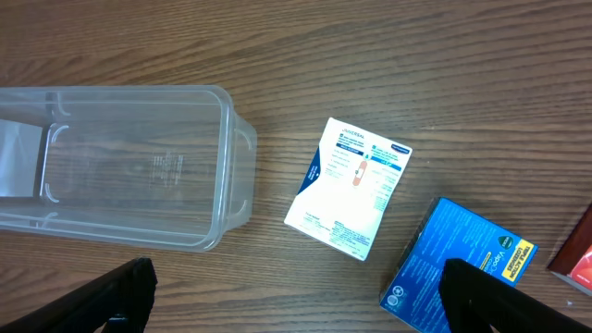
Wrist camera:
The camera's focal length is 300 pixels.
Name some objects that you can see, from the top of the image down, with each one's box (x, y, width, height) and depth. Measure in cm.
clear plastic container: [0, 86, 256, 166], 35.9 cm
white bandage box: [285, 118, 128, 143], 26.8 cm
blue box: [380, 198, 157, 135], 25.5 cm
red box: [548, 204, 44, 91], 23.6 cm

